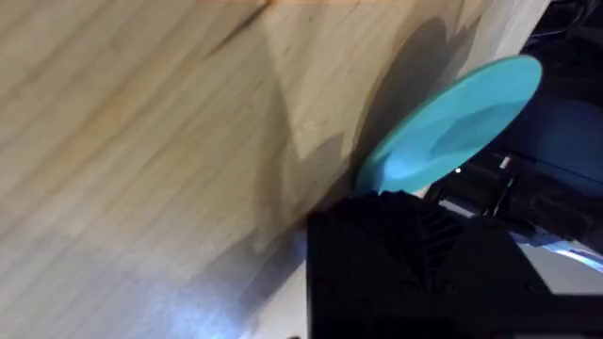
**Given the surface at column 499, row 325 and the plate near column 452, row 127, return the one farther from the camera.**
The plate near column 452, row 127.

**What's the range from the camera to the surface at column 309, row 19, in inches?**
Roughly 3.6in.

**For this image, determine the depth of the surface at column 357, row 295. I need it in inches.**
Roughly 4.9in.

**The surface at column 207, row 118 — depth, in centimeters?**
Roughly 7.7cm.

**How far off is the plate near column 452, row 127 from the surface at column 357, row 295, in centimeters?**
Roughly 10.8cm.

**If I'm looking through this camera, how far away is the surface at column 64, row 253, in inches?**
Roughly 2.5in.

